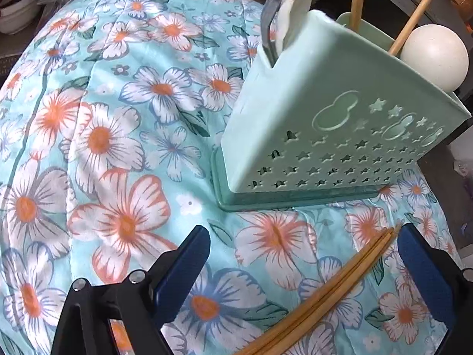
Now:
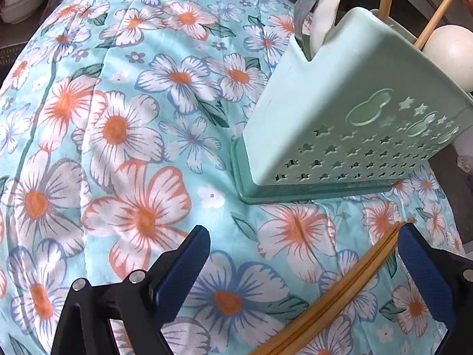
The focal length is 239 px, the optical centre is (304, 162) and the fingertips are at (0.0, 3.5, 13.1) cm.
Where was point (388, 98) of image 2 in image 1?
[355, 100]
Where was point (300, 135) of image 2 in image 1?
[268, 141]
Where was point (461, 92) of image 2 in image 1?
[439, 91]
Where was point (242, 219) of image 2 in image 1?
[219, 226]
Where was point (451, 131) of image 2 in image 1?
[435, 133]
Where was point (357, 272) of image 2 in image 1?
[340, 279]
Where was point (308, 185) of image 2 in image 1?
[288, 192]
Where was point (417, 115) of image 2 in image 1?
[392, 117]
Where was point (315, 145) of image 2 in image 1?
[285, 151]
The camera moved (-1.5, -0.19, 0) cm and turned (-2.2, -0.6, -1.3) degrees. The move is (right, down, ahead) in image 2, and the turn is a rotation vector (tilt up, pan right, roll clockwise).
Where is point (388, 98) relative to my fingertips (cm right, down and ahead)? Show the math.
Same point in image 1: (355, 100)
Lens distortion: too large to triangulate
Depth by eye ≈ 11.2 cm
Right of the camera ≈ 4.2 cm
Down from the camera ≈ -3.2 cm
Offset = (right, down, depth) - fingertips = (4.2, -3.2, 11.2) - (0.0, 3.5, 13.1) = (4.2, -6.7, -1.9) cm
Between the fingers? no
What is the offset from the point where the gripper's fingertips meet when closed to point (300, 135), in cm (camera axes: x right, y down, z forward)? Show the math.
Same point in image 1: (268, 141)
Lens distortion: small
With the camera's turn undone = (268, 141) rotated by (2.2, 0.6, 1.3) degrees = (271, 131)
Parallax in x = 271 - 300 = -29 px
Pixels from centre = 271 - 304 = -33 px
Depth = (focal length · move right - pixels from centre · move ahead) / parallax = (239 · (-1.5) - (-33) · 0) / (-29) = (-358.5 - 0) / (-29) = -358.5 / (-29) = 12.4 cm
Right of the camera = (x - centre x) · depth / focal length = (300 - 304) · 12.4 / 239 = -0.2 cm
Down from the camera = (y - centre y) · depth / focal length = (135 - 162) · 12.4 / 239 = -1.4 cm
Offset = (right, down, depth) - fingertips = (-0.2, -1.4, 12.4) - (0.0, 3.5, 13.1) = (-0.2, -4.9, -0.7) cm
Between the fingers? no
